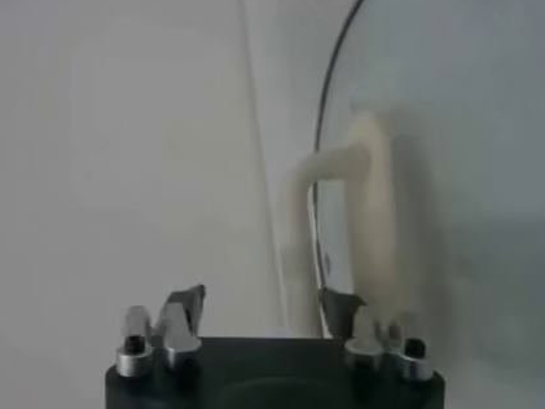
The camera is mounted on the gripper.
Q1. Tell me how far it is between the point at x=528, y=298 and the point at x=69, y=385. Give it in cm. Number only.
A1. 45.5

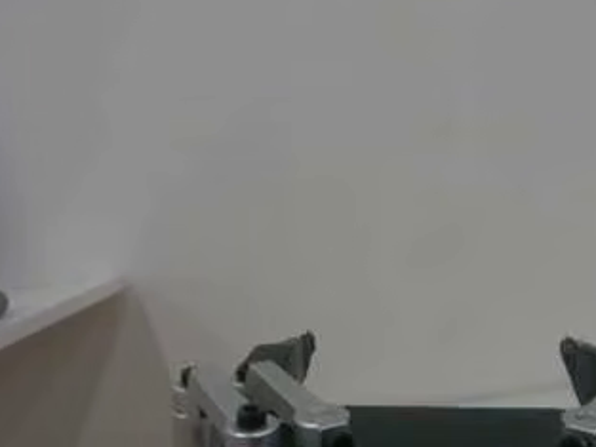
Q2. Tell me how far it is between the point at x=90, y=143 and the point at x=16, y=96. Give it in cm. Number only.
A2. 10.3

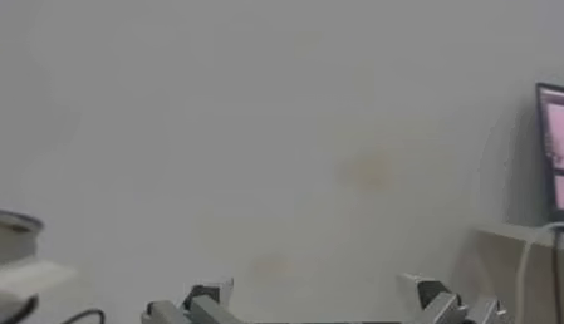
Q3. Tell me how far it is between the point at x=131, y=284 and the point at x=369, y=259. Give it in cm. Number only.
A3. 40.7

